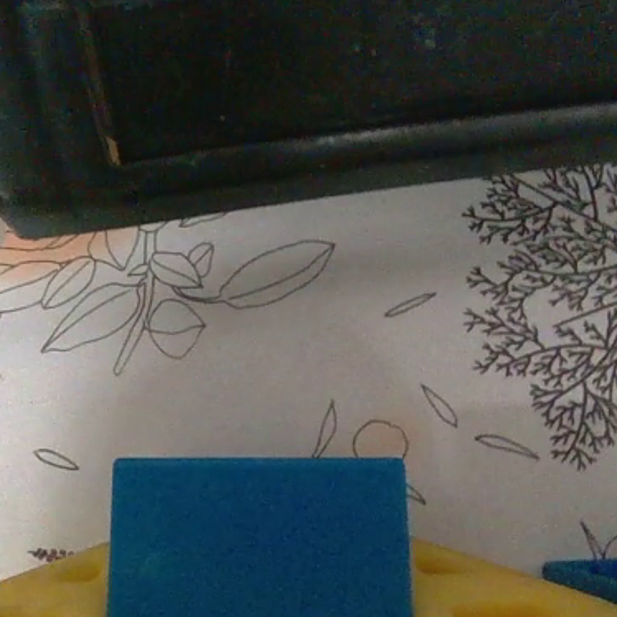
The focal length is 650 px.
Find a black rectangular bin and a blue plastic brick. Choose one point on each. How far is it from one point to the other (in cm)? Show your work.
Black rectangular bin: at (180, 88), depth: about 7.1 cm
Blue plastic brick: at (261, 598), depth: about 6.8 cm
Gap across the image: about 5.5 cm
Depth gap = 7.1 - 6.8 = 0.3 cm
Distance = sqrt(gap across the image^2 + depth gap^2) = sqrt(5.5^2 + 0.3^2) = 5.5 cm
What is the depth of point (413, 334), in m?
0.105
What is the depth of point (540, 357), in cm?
10.4
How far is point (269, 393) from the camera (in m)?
0.103
